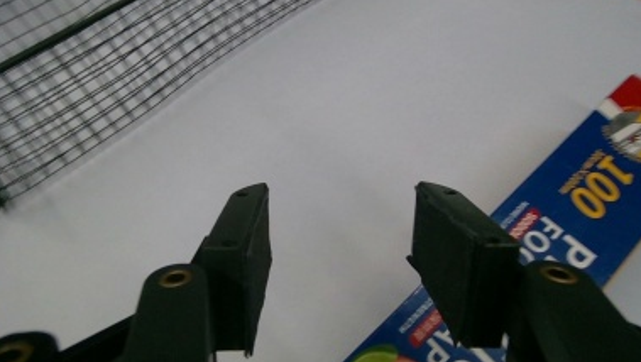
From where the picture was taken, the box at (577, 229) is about 16.4 centimetres away.
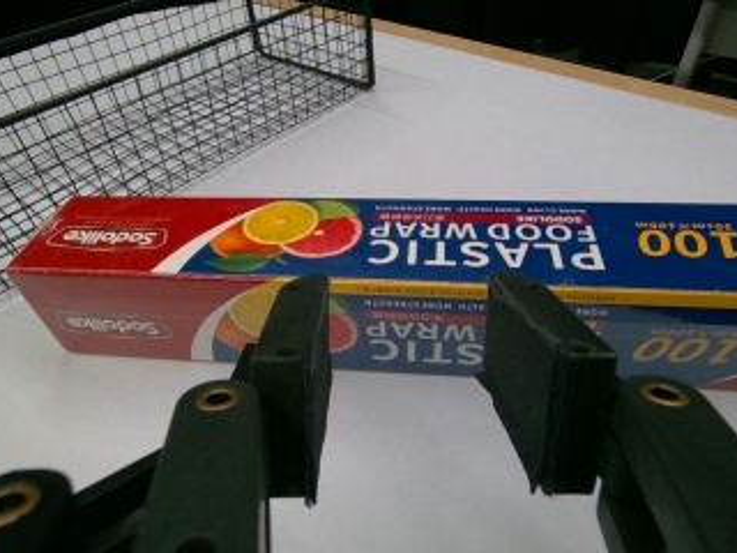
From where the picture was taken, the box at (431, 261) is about 18.4 centimetres away.
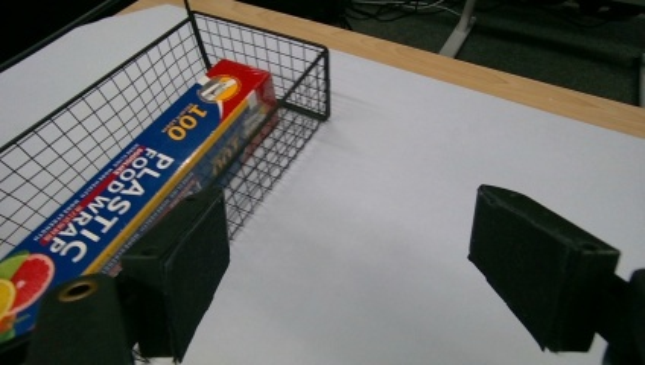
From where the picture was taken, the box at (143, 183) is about 21.6 centimetres away.
